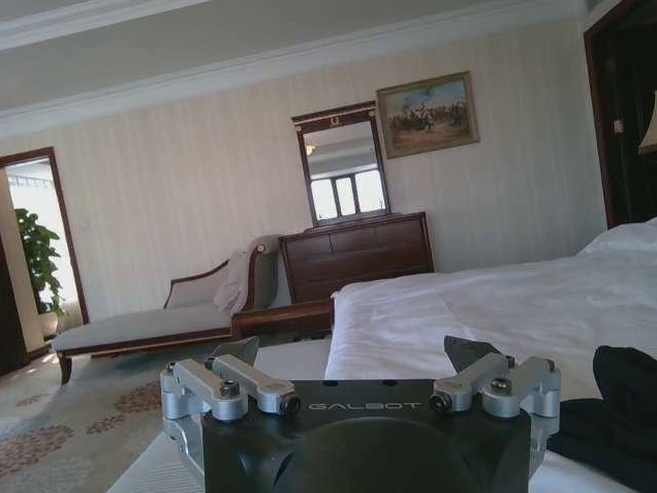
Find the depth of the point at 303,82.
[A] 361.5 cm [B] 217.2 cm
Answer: A
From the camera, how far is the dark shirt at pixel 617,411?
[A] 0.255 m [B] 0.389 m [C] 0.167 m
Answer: B
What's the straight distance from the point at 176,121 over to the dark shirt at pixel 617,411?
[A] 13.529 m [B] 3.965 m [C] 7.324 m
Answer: B
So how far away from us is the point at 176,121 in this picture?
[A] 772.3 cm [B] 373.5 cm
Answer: B
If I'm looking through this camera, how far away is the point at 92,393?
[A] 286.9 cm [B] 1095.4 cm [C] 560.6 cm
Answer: A
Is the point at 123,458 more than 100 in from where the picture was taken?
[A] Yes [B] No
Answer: B
